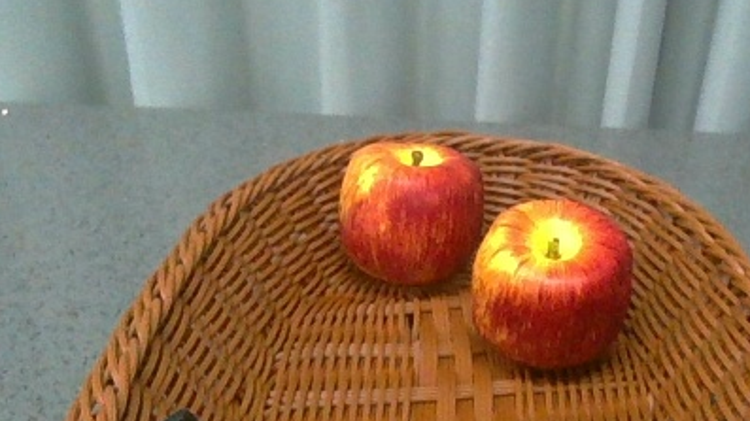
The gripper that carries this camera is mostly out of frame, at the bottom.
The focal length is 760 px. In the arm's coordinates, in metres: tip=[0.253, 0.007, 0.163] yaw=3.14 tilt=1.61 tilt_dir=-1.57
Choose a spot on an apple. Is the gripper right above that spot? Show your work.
Apple: at (554, 259)
Going straight down, the gripper lands: below the image
Gap right in the image ≈ 0.041 m
Gap up in the image ≈ 0.186 m
Image right, in the arm's axes = (cos(yaw), sin(yaw)) = (cos(3.14), sin(3.14)) = (-1.000, 0.002)
Image up, in the arm's axes = (-sin(yaw), cos(yaw)) = (-0.002, -1.000)
Move = gap right × image right + gap up × image up = 0.041 × (-1.000, 0.002) + 0.186 × (-0.002, -1.000) = (-0.041, -0.186) m
Target = tip + move = (0.253, 0.007) + (-0.041, -0.186) = (0.212, -0.179) m
Length of the move = √((-0.041)² + (-0.186)²) = 0.190 m
Lined up (within 0.02 m)? 0.190 ≥ 0.02, so no
